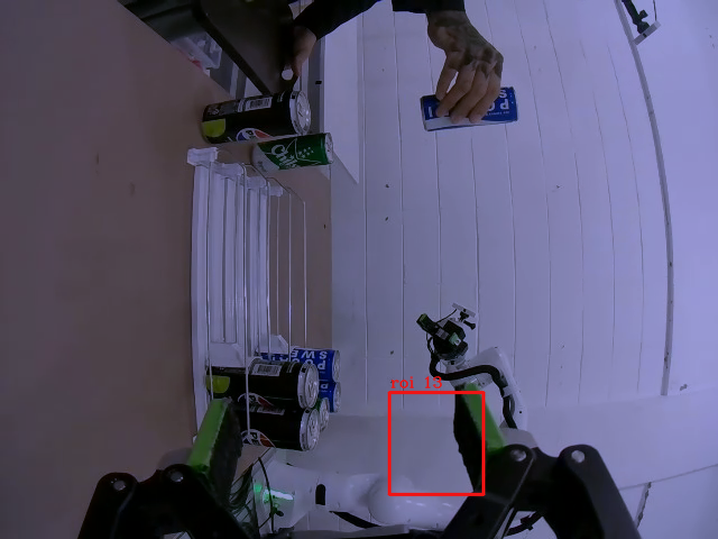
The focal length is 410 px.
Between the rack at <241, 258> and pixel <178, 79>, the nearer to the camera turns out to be pixel <178, 79>.
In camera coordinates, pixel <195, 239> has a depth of 1.6 ft.
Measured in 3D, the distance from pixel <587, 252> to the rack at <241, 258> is 6.5 ft.
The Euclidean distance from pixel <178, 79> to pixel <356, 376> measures 6.3 ft.
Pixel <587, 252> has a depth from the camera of 6.5 ft.
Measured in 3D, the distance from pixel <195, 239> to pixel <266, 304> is 0.8 ft.
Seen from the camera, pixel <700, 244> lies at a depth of 6.0 ft.
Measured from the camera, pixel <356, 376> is 7.1 ft away.
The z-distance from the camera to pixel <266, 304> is 2.2 ft.
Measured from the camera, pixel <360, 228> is 7.2 ft away.
